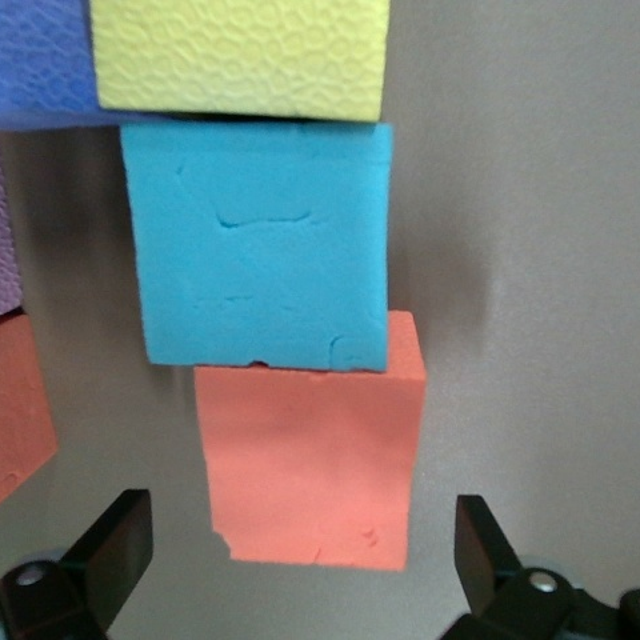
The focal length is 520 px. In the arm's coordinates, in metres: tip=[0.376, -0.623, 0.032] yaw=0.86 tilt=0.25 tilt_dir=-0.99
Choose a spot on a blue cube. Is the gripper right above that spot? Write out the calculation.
Blue cube: pixel (255, 264)
Spot straight below the gripper: (305, 521)
Offset right in the image ≈ -0.007 m
Offset up in the image ≈ 0.086 m
Image right, in the arm's axes = (cos(yaw), sin(yaw)) = (cos(0.86), sin(0.86)) = (0.652, 0.758)
Image up, in the arm's axes = (-sin(yaw), cos(yaw)) = (-0.758, 0.652)
Move = offset right × image right + offset up × image up = -0.007 × (0.652, 0.758) + 0.086 × (-0.758, 0.652) = (-0.070, 0.051) m
Target = tip + move = (0.376, -0.623) + (-0.070, 0.051) = (0.306, -0.572) m
Length of the move = √((-0.070)² + 0.051²) = 0.087 m
Lined up (within 0.02 m)? 0.087 ≥ 0.02, so no
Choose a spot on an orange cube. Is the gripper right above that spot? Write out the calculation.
Orange cube: pixel (310, 454)
Spot straight below the gripper: (305, 521)
Offset right in the image ≈ 0.005 m
Offset up in the image ≈ 0.037 m
Image right, in the arm's axes = (cos(yaw), sin(yaw)) = (cos(0.86), sin(0.86)) = (0.652, 0.758)
Image up, in the arm's axes = (-sin(yaw), cos(yaw)) = (-0.758, 0.652)
Move = offset right × image right + offset up × image up = 0.005 × (0.652, 0.758) + 0.037 × (-0.758, 0.652) = (-0.025, 0.028) m
Target = tip + move = (0.376, -0.623) + (-0.025, 0.028) = (0.351, -0.595) m
Length of the move = √((-0.025)² + 0.028²) = 0.038 m
Lined up (within 0.02 m)? 0.038 ≥ 0.02, so no
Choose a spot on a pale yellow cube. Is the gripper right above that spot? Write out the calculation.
Pale yellow cube: pixel (240, 56)
Spot straight below the gripper: (305, 521)
Offset right in the image ≈ -0.006 m
Offset up in the image ≈ 0.129 m
Image right, in the arm's axes = (cos(yaw), sin(yaw)) = (cos(0.86), sin(0.86)) = (0.652, 0.758)
Image up, in the arm's axes = (-sin(yaw), cos(yaw)) = (-0.758, 0.652)
Move = offset right × image right + offset up × image up = -0.006 × (0.652, 0.758) + 0.129 × (-0.758, 0.652) = (-0.102, 0.080) m
Target = tip + move = (0.376, -0.623) + (-0.102, 0.080) = (0.274, -0.543) m
Length of the move = √((-0.102)² + 0.080²) = 0.130 m
Lined up (within 0.02 m)? 0.130 ≥ 0.02, so no
